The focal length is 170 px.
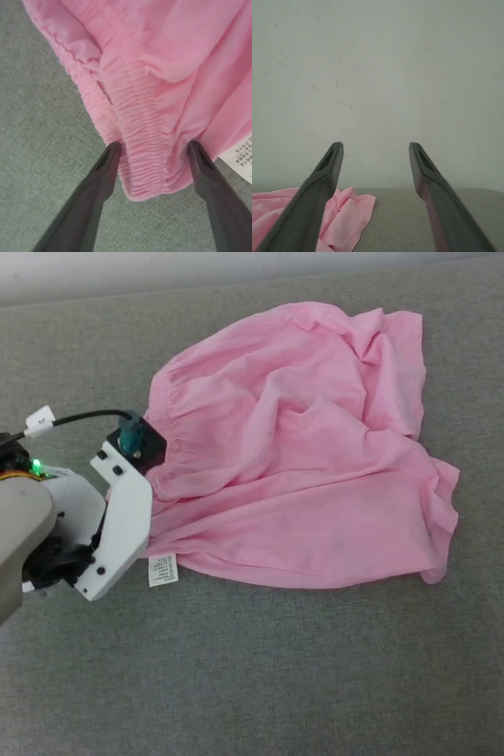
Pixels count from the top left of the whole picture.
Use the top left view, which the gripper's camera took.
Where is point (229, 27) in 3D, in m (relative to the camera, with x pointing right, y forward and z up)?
(0.052, 0.077, 0.050)

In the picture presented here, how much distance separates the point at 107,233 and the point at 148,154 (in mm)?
79

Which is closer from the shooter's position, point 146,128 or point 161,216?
point 146,128

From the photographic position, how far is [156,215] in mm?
122

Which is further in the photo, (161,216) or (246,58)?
(161,216)

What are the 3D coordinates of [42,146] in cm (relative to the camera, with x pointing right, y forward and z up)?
(-5.9, 13.6, -1.4)

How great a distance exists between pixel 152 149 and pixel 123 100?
0.103ft

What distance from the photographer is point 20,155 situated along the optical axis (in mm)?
143

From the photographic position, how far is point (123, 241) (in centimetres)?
13.3

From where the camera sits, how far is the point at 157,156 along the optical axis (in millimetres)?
97

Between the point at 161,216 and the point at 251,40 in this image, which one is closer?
the point at 251,40

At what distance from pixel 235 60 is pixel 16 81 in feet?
0.475

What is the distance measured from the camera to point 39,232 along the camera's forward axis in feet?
0.494

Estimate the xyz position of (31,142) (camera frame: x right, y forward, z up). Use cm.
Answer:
(-6.8, 13.8, -1.2)

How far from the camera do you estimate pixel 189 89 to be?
3.50 inches

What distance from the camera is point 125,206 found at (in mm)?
126

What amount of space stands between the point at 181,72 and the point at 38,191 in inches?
5.29

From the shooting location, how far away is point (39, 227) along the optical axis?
149mm

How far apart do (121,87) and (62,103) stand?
0.177 ft

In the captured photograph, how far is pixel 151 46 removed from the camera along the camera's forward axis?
0.278 ft
